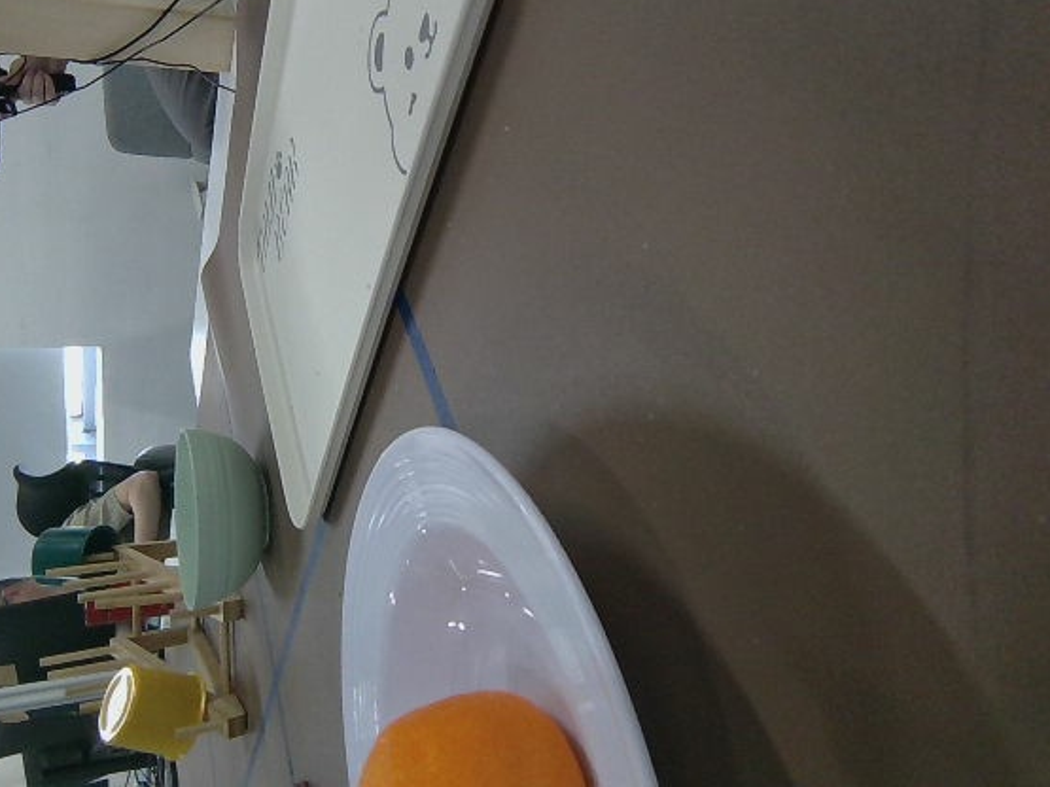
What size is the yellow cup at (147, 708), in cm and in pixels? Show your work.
Physical size ≈ 8.8 cm
Endpoints: (104, 698), (200, 721)
Size in the image = √((200 − 104)² + (721 − 698)²) = 99 px
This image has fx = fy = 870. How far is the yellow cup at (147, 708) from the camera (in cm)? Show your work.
Distance = focal length × physical size ÷ size in the image = 870 × 8.8 ÷ 99 = 77.3 cm
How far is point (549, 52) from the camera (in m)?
0.257
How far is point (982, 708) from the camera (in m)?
0.137
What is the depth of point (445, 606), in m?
0.294
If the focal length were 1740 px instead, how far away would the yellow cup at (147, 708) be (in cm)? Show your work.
Distance = focal length × physical size ÷ size in the image = 1740 × 8.8 ÷ 99 = 154.7 cm
